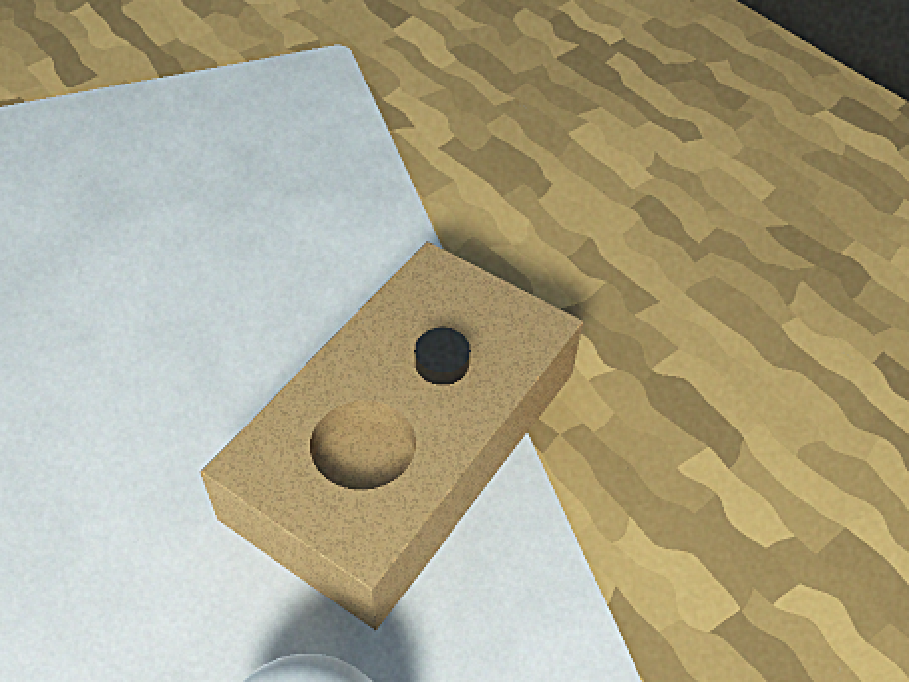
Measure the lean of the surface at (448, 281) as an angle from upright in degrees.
90
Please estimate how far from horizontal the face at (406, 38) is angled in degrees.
0
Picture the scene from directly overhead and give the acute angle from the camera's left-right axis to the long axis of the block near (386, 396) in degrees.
56
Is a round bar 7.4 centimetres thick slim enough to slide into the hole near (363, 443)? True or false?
False
